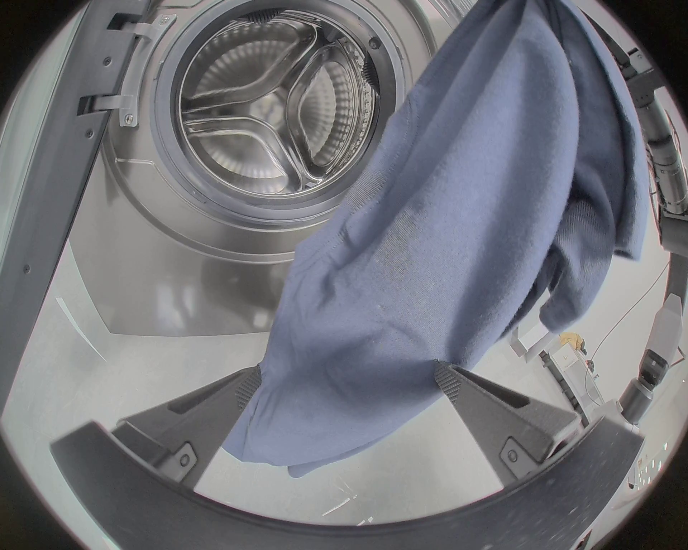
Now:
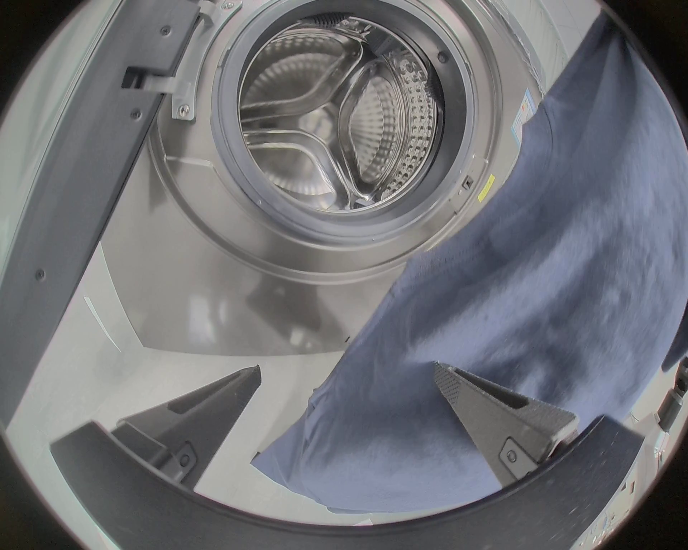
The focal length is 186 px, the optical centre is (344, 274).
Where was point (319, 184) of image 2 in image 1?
[271, 168]
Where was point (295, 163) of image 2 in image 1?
[249, 147]
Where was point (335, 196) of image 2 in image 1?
[287, 179]
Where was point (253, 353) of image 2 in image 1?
[214, 334]
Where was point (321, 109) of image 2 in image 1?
[272, 94]
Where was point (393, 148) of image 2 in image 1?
[347, 131]
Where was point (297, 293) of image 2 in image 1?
[244, 274]
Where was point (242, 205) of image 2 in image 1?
[184, 198]
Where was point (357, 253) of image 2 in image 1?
[296, 234]
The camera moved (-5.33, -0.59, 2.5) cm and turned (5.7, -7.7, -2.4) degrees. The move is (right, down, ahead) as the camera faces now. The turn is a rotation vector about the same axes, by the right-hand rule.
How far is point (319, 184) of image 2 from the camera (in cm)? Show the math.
Match in image 1: (271, 168)
Lens distortion: too large to triangulate
Depth ≈ 46.3 cm
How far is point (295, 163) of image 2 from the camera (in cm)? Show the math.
Match in image 1: (249, 147)
Lens distortion: too large to triangulate
Depth ≈ 40.7 cm
